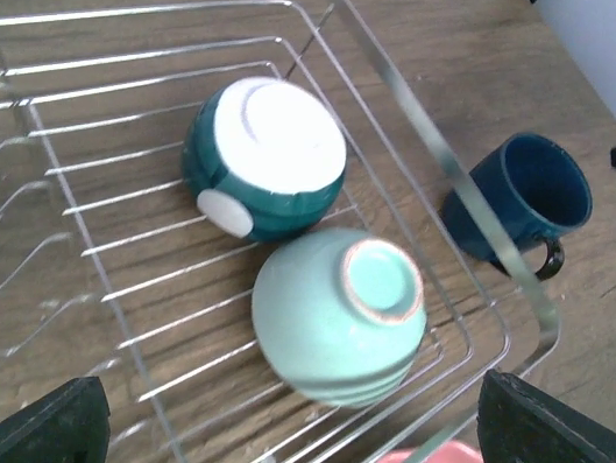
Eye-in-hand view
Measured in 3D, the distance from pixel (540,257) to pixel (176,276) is 0.350 m.
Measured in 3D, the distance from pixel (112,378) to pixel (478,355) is 0.279 m.
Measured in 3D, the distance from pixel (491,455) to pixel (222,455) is 0.222 m.
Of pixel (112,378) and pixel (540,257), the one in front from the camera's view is pixel (112,378).
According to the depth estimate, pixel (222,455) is 0.272 m from the camera.
